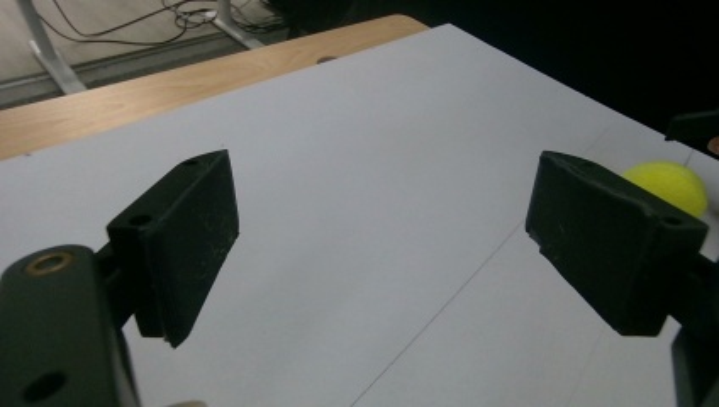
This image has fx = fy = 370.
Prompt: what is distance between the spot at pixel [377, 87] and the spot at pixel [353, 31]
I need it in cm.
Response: ~20.6 centimetres.

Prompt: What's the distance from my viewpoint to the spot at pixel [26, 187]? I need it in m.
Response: ~0.260 metres.

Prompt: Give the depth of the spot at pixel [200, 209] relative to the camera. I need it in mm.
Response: ~74 millimetres.

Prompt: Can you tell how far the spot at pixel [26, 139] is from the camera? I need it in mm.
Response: ~318 millimetres.

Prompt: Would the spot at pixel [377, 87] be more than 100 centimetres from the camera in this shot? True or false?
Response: False.

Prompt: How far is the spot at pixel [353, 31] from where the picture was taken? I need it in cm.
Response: ~59.2 centimetres.

